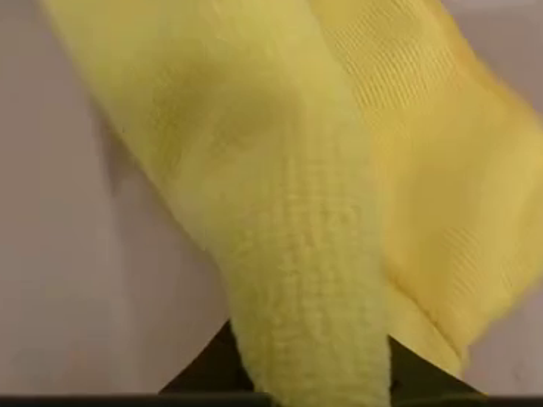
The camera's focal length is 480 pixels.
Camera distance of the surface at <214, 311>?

0.15 meters.

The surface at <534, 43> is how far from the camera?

0.19 meters.

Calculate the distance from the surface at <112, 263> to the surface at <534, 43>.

0.18 meters.

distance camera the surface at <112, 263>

0.15 meters.

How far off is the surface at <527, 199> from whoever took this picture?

0.16 meters.

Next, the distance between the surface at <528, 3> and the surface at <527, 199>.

0.09 meters.

